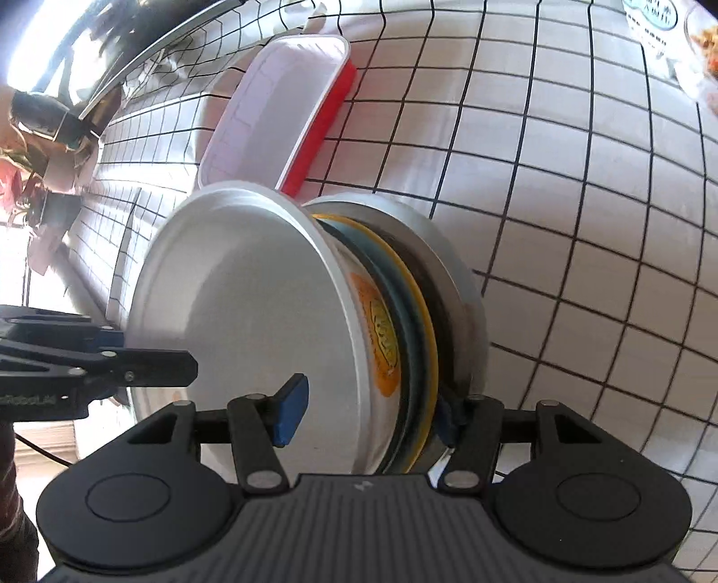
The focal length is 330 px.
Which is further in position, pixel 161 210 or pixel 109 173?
pixel 109 173

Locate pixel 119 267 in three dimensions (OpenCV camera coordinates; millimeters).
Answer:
(-438, -72, 502)

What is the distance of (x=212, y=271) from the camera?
0.152 metres

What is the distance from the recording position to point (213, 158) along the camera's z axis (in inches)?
11.36

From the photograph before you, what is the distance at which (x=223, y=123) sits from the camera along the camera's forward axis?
0.279 meters

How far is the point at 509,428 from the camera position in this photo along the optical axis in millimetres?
81

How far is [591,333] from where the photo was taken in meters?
0.187

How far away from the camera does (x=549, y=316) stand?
202 mm

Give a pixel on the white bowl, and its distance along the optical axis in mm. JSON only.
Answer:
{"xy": [251, 296], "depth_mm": 156}

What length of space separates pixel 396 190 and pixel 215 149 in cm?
18.2

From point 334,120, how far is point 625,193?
256 millimetres

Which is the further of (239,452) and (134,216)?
(134,216)

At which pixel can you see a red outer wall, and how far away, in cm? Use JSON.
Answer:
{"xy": [323, 117], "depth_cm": 27.5}

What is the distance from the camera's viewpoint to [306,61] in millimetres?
282

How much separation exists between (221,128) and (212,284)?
0.709ft

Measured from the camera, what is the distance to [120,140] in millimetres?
487

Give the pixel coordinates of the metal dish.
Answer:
(467, 287)

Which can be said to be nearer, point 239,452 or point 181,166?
point 239,452

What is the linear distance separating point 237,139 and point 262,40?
0.579 ft

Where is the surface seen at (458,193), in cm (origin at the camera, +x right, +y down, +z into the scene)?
(7.1, -8.4, 23.3)
